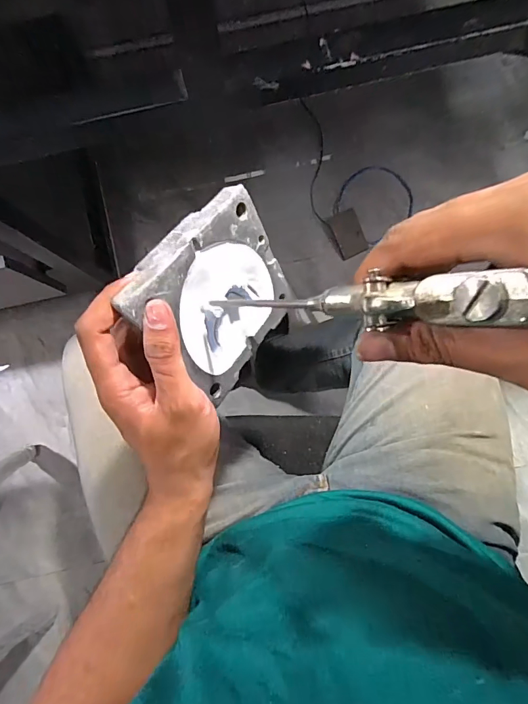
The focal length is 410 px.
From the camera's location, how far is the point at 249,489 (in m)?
0.45

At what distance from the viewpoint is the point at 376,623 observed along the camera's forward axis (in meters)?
0.22

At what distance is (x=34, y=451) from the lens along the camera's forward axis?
940 millimetres

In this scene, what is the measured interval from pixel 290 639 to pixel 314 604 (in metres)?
0.03

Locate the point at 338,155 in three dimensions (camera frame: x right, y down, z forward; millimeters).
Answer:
(184, -487, 1011)

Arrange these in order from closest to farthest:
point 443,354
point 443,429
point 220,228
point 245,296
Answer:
point 443,354 < point 220,228 < point 245,296 < point 443,429

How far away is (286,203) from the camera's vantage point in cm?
104.2

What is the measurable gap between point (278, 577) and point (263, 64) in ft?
3.53

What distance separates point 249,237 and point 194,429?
0.14 metres

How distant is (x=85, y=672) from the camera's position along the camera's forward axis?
275mm

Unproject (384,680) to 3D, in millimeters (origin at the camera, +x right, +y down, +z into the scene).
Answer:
(56, 152, 190)

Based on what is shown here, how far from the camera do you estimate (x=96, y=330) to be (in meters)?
0.24

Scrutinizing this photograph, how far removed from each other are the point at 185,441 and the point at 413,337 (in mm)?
160

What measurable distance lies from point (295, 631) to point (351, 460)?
253mm

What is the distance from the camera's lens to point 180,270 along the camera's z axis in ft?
0.86

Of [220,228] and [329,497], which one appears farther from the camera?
[329,497]

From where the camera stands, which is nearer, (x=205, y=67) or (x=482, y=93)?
(x=205, y=67)

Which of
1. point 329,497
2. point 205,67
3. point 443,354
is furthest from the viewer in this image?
point 205,67

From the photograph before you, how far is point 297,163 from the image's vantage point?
1.01 m

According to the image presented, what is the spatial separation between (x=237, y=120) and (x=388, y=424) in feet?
2.73

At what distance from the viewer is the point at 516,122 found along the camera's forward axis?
1074mm

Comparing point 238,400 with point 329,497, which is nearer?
point 329,497

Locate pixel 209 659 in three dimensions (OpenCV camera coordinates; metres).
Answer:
(-0.030, 0.172, 0.229)
